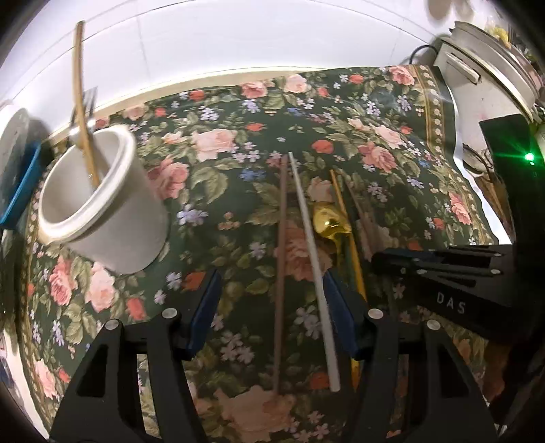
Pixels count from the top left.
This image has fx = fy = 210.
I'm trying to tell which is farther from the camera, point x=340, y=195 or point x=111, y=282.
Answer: Point x=340, y=195
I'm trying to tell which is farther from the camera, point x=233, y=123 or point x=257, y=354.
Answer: Point x=233, y=123
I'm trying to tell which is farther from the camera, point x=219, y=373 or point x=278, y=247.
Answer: Point x=278, y=247
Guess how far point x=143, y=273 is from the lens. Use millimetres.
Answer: 152 mm
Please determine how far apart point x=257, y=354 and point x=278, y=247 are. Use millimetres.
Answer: 90 mm
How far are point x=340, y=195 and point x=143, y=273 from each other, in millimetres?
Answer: 201 mm
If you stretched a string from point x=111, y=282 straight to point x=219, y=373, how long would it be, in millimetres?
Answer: 124 mm
